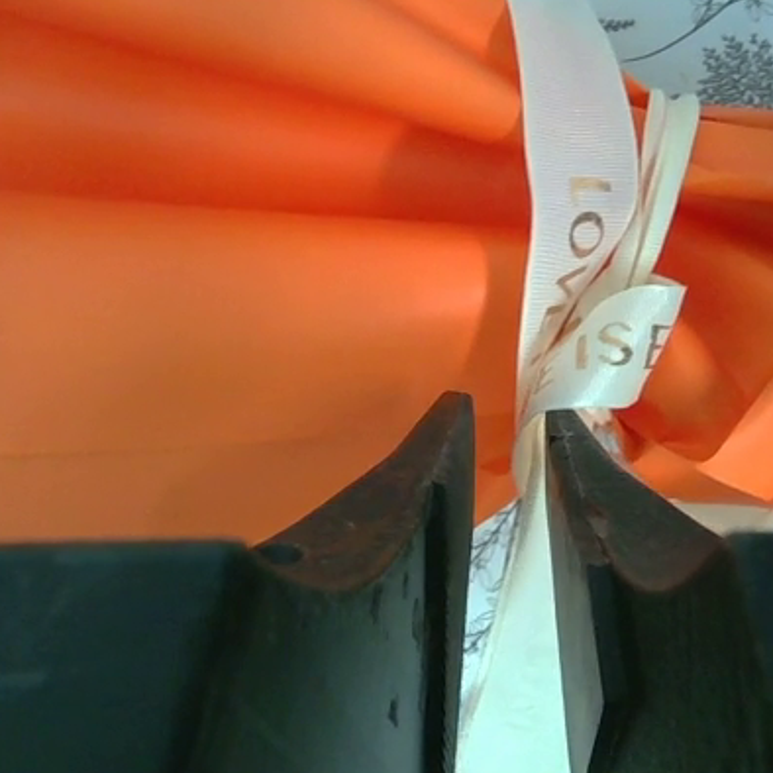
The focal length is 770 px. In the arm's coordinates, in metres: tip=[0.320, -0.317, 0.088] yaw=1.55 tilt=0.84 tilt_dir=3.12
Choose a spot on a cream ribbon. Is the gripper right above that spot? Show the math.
Cream ribbon: pixel (577, 140)
Where the gripper would land: (507, 404)
Error right in the image ≈ 0.015 m
Error up in the image ≈ 0.054 m
Image right, in the arm's axes = (cos(yaw), sin(yaw)) = (cos(1.55), sin(1.55)) = (0.021, 1.000)
Image up, in the arm's axes = (-sin(yaw), cos(yaw)) = (-1.000, 0.021)
Move = error right · image right + error up · image up = 0.015 · (0.021, 1.000) + 0.054 · (-1.000, 0.021) = (-0.054, 0.016) m
Goal = tip + move = (0.320, -0.317) + (-0.054, 0.016) = (0.266, -0.301) m
Distance to move = √((-0.054)² + 0.016²) = 0.056 m
Lined up (within 0.02 m)? 0.056 ≥ 0.02, so no
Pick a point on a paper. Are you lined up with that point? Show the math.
Paper: pixel (177, 238)
Where the gripper would land: (507, 404)
Error right in the image ≈ -0.064 m
Error up in the image ≈ 0.034 m
Image right, in the arm's axes = (cos(yaw), sin(yaw)) = (cos(1.55), sin(1.55)) = (0.021, 1.000)
Image up, in the arm's axes = (-sin(yaw), cos(yaw)) = (-1.000, 0.021)
Move = error right · image right + error up · image up = -0.064 · (0.021, 1.000) + 0.034 · (-1.000, 0.021) = (-0.035, -0.063) m
Goal = tip + move = (0.320, -0.317) + (-0.035, -0.063) = (0.285, -0.380) m
Distance to move = √((-0.035)² + (-0.063)²) = 0.072 m
Lined up (within 0.02 m)? 0.072 ≥ 0.02, so no
